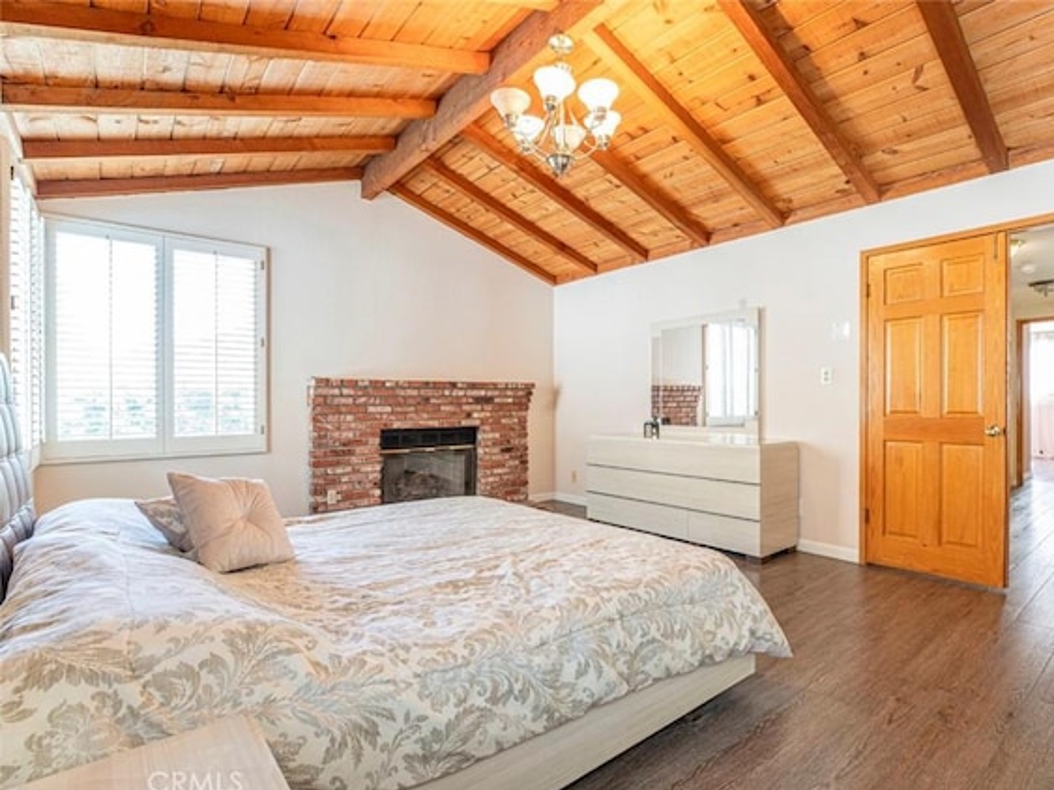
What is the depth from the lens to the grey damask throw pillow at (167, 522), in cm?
203.3
